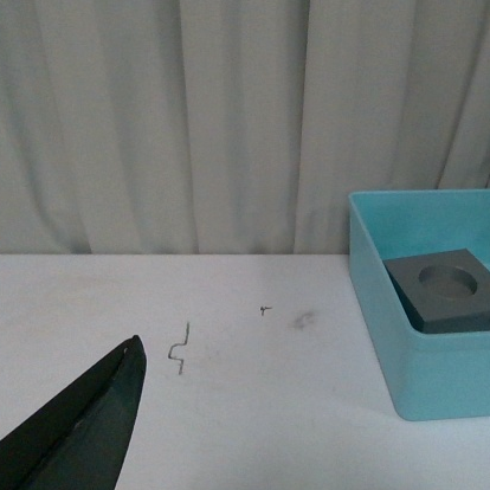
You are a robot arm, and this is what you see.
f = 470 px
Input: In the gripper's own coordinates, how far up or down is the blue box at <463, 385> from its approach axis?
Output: Down by 0.207 m.
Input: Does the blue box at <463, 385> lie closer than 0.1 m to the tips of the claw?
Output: No.
